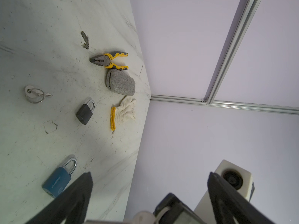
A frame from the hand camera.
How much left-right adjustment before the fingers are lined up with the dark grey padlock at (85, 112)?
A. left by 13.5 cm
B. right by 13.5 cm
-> A. left by 13.5 cm
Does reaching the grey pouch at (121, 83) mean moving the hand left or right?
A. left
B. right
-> A. left
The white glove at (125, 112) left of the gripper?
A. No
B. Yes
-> B. Yes
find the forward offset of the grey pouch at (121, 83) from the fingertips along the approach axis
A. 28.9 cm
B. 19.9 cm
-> A. 28.9 cm
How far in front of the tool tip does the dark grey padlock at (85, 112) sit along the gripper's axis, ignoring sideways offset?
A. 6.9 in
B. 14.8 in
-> A. 6.9 in
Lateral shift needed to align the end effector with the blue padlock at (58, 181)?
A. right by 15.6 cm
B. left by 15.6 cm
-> B. left by 15.6 cm
